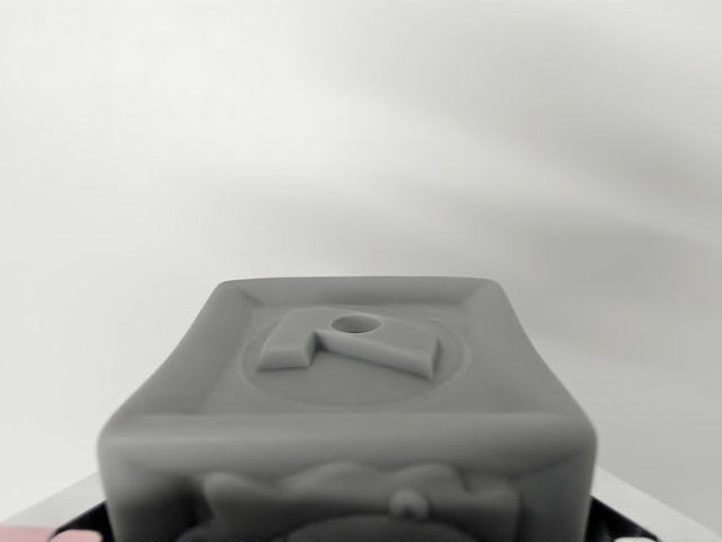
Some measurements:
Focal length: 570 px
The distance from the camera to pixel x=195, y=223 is 26 cm.
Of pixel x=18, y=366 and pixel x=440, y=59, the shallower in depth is pixel x=440, y=59.
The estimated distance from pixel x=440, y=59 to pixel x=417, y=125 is 3 cm.
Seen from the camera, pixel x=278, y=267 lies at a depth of 27 cm.
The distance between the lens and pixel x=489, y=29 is 24 cm.
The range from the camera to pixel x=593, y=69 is 24 cm.
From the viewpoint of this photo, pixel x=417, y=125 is 25 cm away.
